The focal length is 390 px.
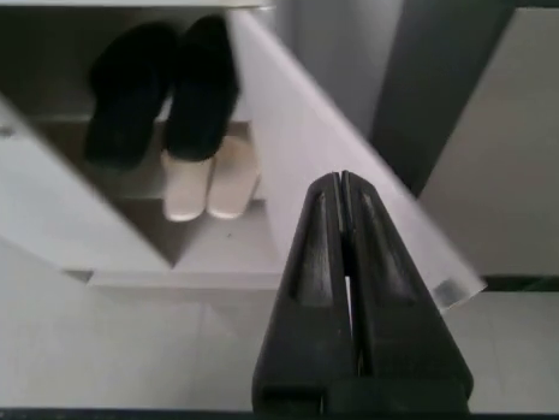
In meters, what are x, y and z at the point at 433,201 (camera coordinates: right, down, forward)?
(0.199, -0.011, 0.491)

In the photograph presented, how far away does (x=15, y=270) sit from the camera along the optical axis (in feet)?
4.170

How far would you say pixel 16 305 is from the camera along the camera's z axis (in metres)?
1.220

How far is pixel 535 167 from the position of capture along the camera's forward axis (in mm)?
419

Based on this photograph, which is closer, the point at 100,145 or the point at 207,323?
the point at 100,145

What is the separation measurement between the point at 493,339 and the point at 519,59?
903 mm

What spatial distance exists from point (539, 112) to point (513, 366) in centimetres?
85.6

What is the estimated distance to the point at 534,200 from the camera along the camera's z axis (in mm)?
474

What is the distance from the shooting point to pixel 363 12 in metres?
0.605

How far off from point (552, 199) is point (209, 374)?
0.904 m

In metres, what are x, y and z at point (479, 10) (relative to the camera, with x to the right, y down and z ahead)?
(0.174, -0.175, 0.325)

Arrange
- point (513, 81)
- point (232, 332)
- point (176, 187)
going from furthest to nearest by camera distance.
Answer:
point (232, 332)
point (176, 187)
point (513, 81)

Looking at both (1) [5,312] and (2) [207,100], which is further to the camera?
(1) [5,312]

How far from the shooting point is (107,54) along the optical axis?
0.535 m

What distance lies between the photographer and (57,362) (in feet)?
3.674

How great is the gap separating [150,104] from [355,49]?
1.172 ft

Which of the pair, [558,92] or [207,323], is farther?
[207,323]

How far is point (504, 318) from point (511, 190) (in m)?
0.711

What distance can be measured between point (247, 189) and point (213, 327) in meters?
0.496

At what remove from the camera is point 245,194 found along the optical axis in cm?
75.5

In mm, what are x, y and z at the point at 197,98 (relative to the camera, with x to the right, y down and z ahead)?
(-108, -149, 528)

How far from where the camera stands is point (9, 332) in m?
1.183

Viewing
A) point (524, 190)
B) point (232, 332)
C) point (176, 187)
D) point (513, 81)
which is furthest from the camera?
point (232, 332)
